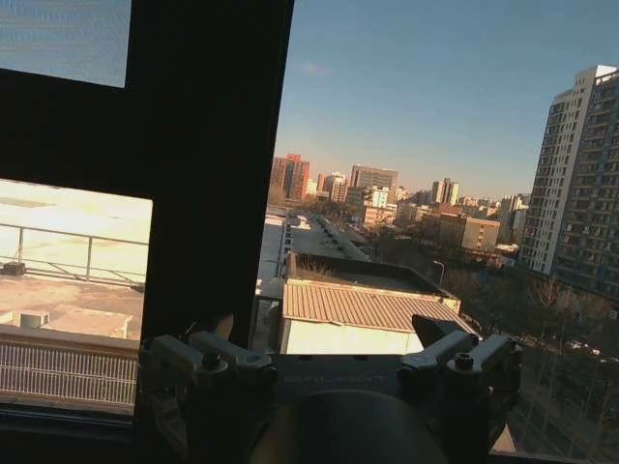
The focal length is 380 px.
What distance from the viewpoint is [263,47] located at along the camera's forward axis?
0.398 m

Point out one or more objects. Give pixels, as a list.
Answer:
- frame bar (214,145)

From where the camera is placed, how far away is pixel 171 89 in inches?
15.94

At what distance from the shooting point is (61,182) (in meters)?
0.428

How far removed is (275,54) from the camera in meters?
0.402

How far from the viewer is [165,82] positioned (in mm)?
403

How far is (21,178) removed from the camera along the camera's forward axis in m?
0.424
